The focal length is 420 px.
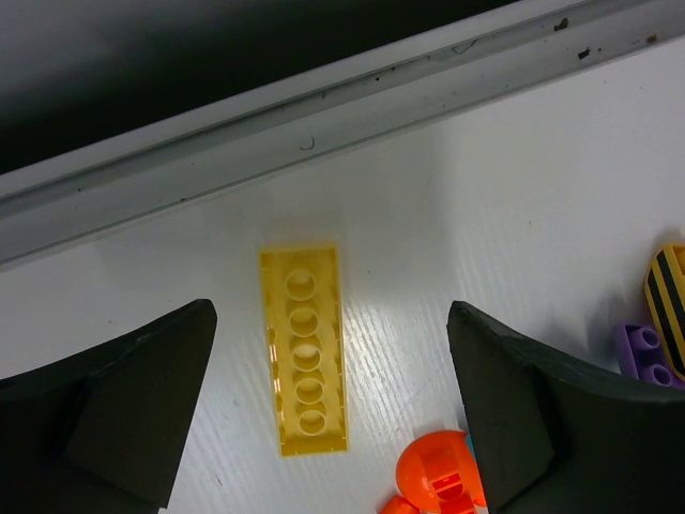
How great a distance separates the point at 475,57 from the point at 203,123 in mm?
118

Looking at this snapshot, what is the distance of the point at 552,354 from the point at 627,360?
0.11m

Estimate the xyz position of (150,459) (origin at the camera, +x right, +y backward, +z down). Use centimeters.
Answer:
(-4.8, -10.3, 4.9)

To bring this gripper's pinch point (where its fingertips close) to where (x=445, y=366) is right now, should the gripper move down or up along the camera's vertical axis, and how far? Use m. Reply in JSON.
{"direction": "down", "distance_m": 0.032}

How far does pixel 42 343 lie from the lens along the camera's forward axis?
0.18 metres

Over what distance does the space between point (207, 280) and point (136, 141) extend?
0.216 feet

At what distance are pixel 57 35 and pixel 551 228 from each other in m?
0.23

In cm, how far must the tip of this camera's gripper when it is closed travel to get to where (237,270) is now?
4.9

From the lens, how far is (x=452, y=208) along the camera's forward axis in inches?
6.97

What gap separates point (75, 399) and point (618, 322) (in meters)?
0.21

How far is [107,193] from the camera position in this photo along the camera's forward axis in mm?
173

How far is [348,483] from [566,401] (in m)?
0.16

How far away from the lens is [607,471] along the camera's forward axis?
2.40 inches

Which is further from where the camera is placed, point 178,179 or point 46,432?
point 178,179

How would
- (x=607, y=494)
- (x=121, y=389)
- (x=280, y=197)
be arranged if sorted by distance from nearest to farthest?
1. (x=607, y=494)
2. (x=121, y=389)
3. (x=280, y=197)

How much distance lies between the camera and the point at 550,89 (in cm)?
16.9

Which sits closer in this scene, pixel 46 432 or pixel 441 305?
pixel 46 432

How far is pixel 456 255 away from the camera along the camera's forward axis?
182 mm

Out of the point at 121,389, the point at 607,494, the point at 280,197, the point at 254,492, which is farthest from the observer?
the point at 254,492

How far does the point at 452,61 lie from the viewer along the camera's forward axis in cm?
17.5

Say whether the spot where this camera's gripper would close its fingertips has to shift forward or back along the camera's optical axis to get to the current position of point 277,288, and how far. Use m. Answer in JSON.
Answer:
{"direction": "forward", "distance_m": 0.021}

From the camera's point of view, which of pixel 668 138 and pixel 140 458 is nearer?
pixel 140 458

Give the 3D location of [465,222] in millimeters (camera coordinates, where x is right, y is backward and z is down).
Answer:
(51, -179, -17)

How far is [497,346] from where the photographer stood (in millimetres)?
100

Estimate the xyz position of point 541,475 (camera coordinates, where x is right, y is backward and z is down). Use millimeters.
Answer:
(37, -79, 41)

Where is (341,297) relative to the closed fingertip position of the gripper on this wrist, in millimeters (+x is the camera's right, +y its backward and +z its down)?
(4, -32, -1)

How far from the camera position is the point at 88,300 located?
174mm
